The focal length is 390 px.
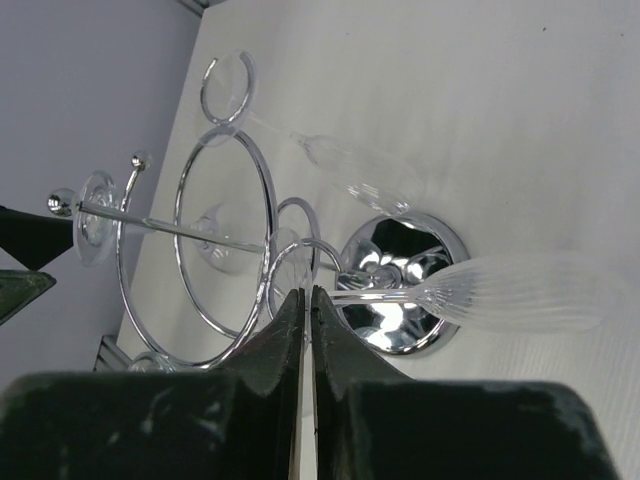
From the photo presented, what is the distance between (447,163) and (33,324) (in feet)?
2.549

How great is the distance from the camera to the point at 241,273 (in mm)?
564

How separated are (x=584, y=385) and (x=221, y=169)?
556mm

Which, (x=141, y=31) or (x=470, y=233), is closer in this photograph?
(x=470, y=233)

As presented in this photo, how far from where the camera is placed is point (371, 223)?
0.436 m

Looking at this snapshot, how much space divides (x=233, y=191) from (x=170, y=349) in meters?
0.284

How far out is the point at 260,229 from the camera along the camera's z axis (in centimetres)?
55.5

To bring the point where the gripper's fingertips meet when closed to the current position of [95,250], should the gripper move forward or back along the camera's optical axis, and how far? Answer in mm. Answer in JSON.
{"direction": "forward", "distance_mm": 130}

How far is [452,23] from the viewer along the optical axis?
41.5cm

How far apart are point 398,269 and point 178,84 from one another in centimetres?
68.5

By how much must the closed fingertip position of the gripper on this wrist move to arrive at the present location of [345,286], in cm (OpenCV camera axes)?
(3.2, 2.7, 28.3)

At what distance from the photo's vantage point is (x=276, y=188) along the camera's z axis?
54.8cm

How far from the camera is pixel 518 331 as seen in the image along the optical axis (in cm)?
32.4

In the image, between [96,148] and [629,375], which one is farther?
[96,148]

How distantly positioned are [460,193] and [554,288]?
11.9 centimetres

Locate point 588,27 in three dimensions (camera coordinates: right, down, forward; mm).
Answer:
(228, -183, 329)

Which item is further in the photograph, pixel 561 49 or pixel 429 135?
pixel 429 135

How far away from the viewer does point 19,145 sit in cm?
65.9

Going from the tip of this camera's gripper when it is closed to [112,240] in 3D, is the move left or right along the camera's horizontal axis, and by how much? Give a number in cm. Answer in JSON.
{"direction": "left", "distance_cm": 14.6}

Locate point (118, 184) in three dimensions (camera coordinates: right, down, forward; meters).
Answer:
(-0.406, -0.119, 0.785)

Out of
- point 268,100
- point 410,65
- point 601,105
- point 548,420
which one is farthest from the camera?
point 268,100

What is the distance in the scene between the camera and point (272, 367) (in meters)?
0.077

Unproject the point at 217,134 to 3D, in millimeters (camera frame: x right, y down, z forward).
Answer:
(-63, -67, 239)

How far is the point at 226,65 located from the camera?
236 millimetres

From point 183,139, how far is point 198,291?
30.7 cm

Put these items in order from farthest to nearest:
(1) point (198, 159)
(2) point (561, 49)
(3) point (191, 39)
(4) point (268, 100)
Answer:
(3) point (191, 39), (1) point (198, 159), (4) point (268, 100), (2) point (561, 49)

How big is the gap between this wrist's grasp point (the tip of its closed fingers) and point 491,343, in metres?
0.249
